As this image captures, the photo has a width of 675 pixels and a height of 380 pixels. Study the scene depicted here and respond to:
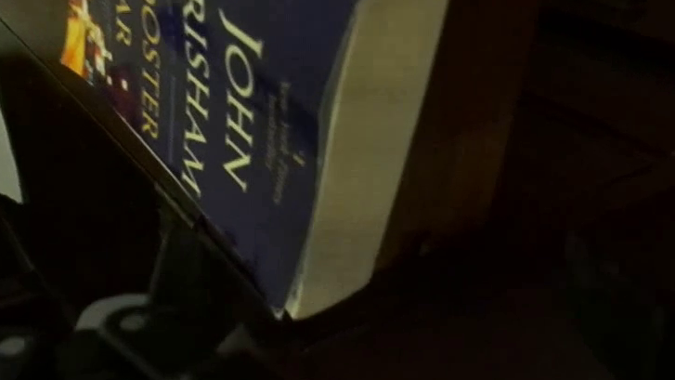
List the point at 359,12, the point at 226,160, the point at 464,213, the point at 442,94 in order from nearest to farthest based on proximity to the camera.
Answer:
the point at 359,12 → the point at 226,160 → the point at 442,94 → the point at 464,213

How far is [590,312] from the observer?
6.16 inches

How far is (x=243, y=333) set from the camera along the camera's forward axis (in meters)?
0.255

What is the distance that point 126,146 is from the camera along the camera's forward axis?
363mm

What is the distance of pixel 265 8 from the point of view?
0.177 metres

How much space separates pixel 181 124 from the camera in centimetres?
24.1

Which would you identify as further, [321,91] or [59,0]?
[59,0]

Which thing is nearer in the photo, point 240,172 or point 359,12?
point 359,12

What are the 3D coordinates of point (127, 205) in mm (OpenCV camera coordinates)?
(-122, 9, 386)

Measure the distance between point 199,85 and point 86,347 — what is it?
0.126 meters

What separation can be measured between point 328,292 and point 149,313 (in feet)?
0.322

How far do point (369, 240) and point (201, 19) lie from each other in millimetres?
85

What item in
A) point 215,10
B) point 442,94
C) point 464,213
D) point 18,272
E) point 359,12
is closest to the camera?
point 359,12

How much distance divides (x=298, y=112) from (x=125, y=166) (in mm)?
224

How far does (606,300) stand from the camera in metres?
0.149

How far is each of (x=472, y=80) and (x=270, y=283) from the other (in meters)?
0.125

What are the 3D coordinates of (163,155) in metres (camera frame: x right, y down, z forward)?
(-0.068, -0.013, 0.259)

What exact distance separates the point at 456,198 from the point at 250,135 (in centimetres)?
13.7

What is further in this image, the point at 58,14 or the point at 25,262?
the point at 25,262

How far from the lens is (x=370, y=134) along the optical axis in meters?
0.180

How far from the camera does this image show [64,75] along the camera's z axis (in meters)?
0.427

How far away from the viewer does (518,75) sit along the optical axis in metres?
0.298

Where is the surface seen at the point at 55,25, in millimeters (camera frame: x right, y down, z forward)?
(-183, -107, 421)
